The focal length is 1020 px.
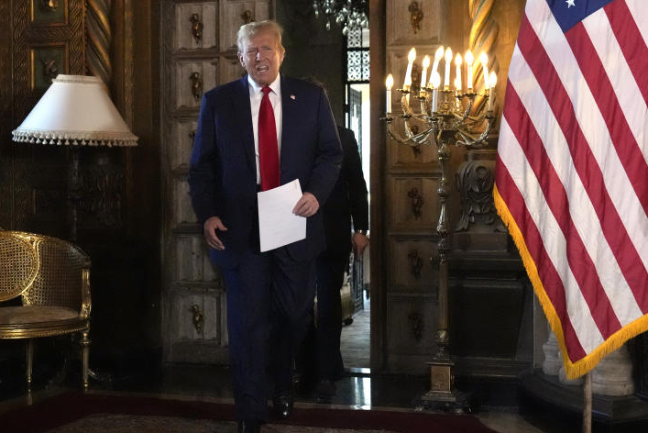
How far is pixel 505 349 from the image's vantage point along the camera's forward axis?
17.8ft

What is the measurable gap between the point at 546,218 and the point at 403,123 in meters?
2.34

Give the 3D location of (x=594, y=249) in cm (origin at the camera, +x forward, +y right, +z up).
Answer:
(356, 94, -12)

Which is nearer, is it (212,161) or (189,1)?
(212,161)

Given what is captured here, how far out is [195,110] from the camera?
20.5ft

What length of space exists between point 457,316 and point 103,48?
2639 mm

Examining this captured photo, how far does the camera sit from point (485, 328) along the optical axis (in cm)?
541

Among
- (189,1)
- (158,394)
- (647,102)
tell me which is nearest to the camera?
(647,102)

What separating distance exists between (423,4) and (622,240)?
2709 millimetres

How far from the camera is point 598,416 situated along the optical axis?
13.7 feet

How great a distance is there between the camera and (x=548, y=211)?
12.0 feet

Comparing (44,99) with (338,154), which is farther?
(44,99)

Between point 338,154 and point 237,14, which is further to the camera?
point 237,14

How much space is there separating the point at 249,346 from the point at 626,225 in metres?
1.50

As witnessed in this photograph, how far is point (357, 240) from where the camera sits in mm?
5146

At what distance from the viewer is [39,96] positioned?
6196 millimetres

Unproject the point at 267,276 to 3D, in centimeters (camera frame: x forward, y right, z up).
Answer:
(410, -23, -24)

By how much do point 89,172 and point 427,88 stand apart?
231 centimetres

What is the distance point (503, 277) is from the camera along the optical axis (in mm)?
5318

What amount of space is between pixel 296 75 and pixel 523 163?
4.47 m

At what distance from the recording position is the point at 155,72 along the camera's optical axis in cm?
626

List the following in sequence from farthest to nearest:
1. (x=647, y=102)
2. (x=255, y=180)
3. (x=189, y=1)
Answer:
(x=189, y=1) → (x=255, y=180) → (x=647, y=102)

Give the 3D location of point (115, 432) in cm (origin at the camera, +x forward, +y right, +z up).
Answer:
(439, -90, -93)
